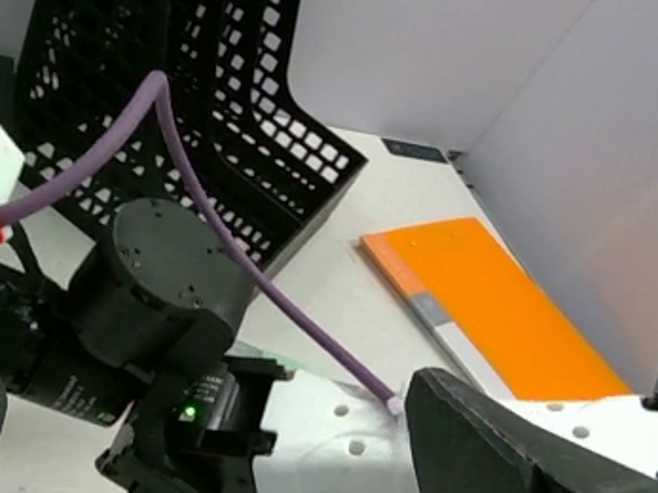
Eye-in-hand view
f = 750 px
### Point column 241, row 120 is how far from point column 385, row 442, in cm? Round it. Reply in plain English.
In the real scene, point column 385, row 442 and point column 241, row 120 are separated by 46 cm, point to point.

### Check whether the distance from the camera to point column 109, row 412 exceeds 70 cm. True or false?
False

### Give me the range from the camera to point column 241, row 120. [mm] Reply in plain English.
Point column 241, row 120 appears at a camera distance of 732 mm.

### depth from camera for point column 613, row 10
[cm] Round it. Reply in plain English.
The distance between the lens and point column 613, row 10 is 98 cm.

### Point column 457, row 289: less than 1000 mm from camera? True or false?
True

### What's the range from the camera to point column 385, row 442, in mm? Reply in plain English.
In this image, the depth of point column 385, row 442 is roughly 333 mm.

